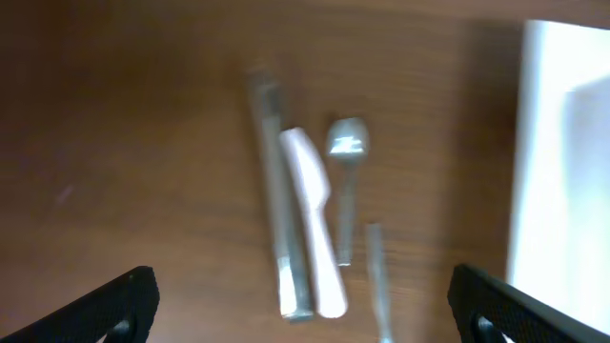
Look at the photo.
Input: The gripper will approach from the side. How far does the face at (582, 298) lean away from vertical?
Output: 81 deg
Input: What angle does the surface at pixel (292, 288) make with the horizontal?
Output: 2 deg
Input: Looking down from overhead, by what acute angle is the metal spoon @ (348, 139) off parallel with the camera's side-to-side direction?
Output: 82 deg
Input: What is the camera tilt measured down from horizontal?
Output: 77 deg
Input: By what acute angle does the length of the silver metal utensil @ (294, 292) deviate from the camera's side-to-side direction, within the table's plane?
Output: 80 deg
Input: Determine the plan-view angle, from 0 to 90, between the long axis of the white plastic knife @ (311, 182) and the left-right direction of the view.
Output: 77 deg
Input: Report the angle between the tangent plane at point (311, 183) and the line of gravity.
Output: 88 deg
